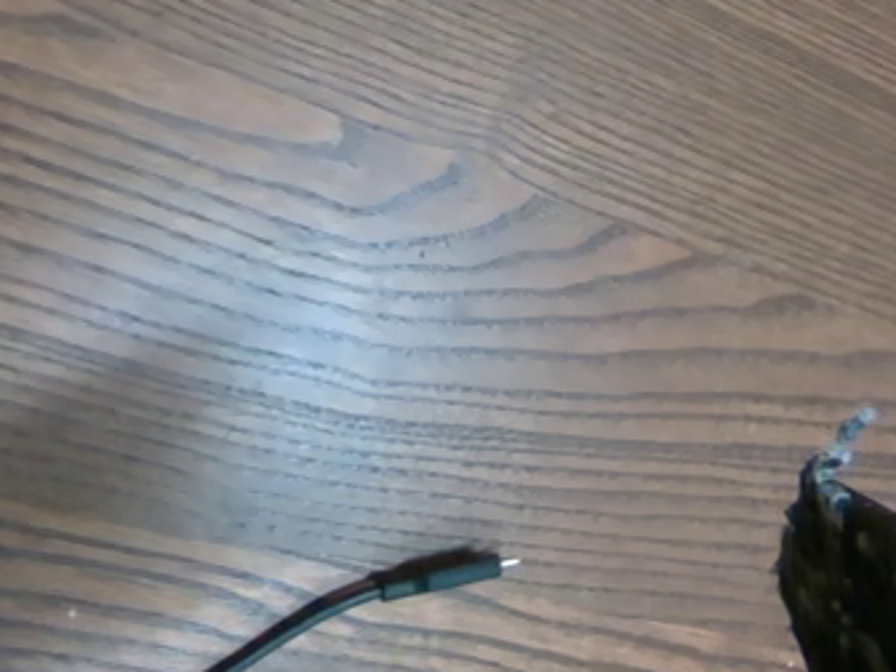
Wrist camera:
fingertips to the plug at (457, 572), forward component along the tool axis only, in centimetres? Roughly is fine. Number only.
10
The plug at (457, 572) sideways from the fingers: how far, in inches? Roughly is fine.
right by 1
